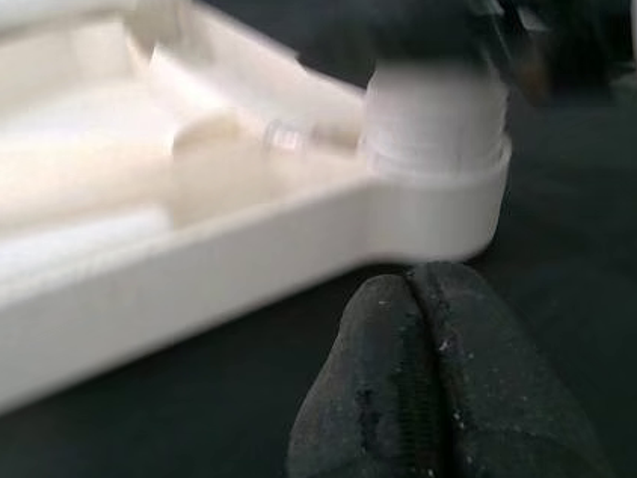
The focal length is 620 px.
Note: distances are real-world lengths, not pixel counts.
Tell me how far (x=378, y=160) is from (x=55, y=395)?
5.27 inches

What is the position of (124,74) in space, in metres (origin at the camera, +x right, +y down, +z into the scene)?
(-0.117, -0.100, 0.386)

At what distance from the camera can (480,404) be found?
2.42 inches

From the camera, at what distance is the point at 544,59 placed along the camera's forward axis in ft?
0.537

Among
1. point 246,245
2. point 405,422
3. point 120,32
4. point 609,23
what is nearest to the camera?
point 405,422

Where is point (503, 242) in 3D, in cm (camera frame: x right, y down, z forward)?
(8.3, 0.2, 27.2)

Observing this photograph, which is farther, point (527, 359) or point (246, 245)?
point (246, 245)

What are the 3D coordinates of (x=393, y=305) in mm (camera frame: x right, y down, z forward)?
(9, 8, 77)

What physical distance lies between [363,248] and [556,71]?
0.103m

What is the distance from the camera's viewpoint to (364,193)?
227mm

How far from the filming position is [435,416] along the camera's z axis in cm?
6.2

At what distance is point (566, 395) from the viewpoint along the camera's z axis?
0.066 metres

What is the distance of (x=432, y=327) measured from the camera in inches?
2.92

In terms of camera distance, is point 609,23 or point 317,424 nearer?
point 317,424

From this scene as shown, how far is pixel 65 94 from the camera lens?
0.376m

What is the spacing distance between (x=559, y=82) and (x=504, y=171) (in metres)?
0.066

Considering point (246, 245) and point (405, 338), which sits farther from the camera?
point (246, 245)

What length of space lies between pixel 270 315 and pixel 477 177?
9.3cm

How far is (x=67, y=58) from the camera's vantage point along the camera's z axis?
1.213 ft

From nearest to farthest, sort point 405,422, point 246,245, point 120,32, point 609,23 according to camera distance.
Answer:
point 405,422, point 609,23, point 246,245, point 120,32

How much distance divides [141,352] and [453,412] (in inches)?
6.72

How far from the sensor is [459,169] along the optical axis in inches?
8.63

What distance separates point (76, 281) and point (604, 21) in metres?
0.163
